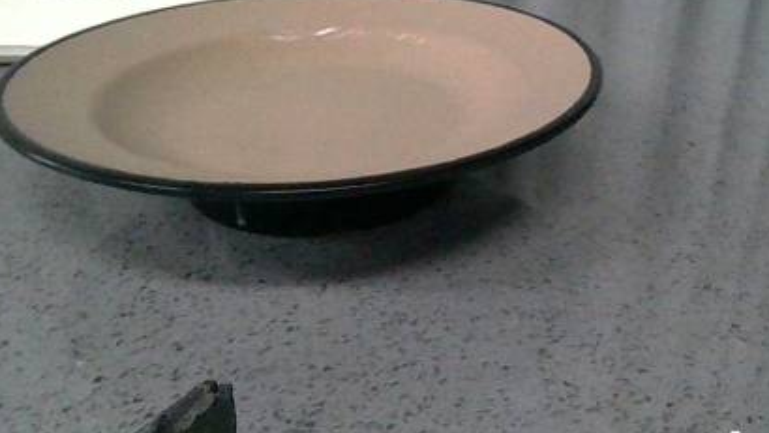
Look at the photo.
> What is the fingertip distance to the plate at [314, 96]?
26.9 centimeters.
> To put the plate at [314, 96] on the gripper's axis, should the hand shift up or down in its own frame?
Down.
